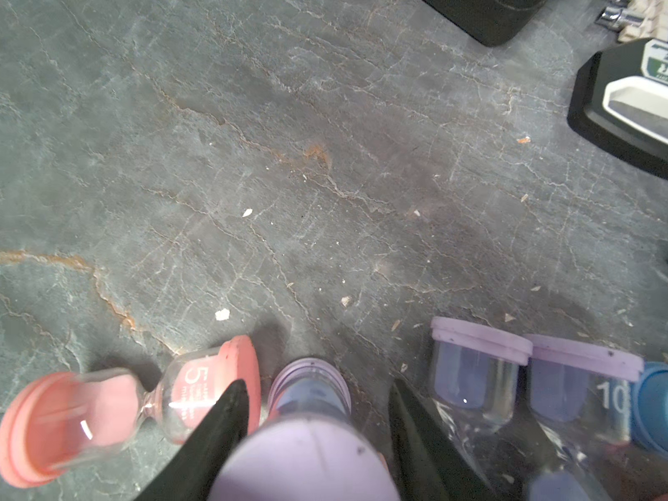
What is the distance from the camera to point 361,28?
0.693 feet

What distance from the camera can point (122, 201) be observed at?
0.17 meters

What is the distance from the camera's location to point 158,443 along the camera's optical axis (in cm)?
14.5

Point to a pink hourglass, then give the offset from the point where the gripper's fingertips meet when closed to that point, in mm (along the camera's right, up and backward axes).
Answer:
[112,412], offset (-99, -21, -30)

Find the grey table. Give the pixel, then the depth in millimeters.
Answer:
(230, 173), 181 millimeters

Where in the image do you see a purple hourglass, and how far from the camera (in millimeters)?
(303,459), 59 millimeters

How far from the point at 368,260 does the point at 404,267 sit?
0.02 meters

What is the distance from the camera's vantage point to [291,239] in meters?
0.17

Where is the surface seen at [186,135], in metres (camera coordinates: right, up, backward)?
(-0.101, 0.074, -0.186)

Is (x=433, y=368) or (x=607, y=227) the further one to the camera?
(x=607, y=227)

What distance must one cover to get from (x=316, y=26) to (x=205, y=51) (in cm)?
8.6

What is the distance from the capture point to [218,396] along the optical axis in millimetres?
116

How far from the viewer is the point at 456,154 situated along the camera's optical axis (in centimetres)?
19.1

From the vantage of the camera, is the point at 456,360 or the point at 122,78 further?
the point at 122,78

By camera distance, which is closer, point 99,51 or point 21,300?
point 21,300

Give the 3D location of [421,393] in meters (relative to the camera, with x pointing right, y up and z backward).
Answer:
(0.047, -0.073, -0.158)

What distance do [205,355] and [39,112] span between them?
208 mm

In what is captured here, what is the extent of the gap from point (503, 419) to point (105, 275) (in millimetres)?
226

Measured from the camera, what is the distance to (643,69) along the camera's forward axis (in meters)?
0.20

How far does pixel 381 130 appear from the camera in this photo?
0.631 ft
